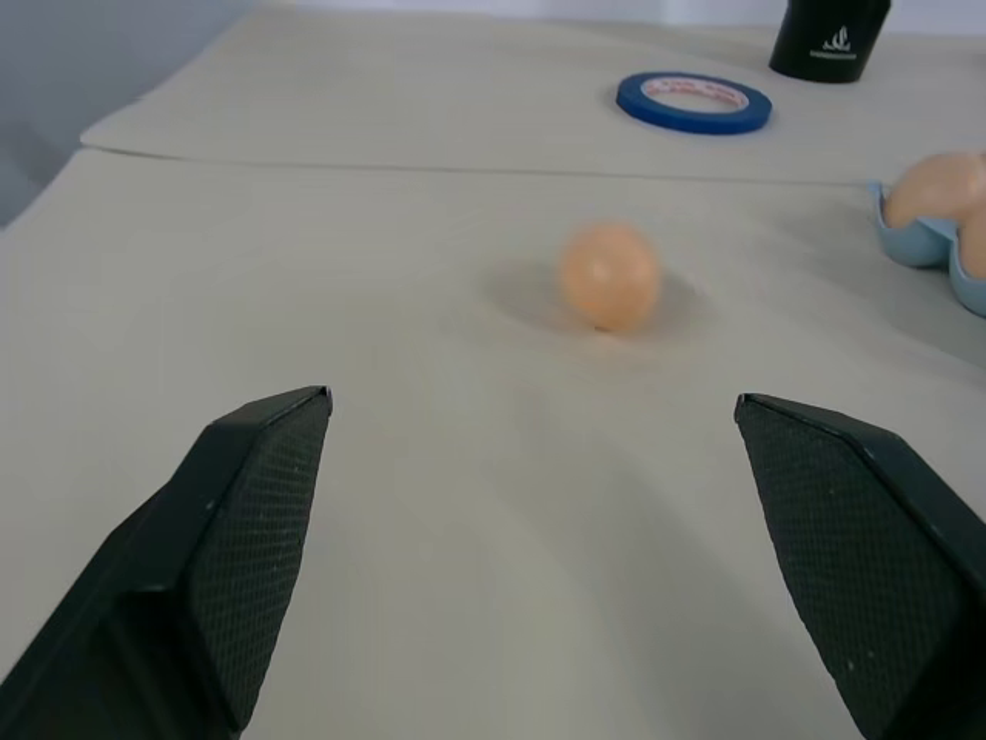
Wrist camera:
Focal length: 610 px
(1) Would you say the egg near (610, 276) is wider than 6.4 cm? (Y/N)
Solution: N
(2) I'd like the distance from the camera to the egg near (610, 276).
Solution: 21.6 cm
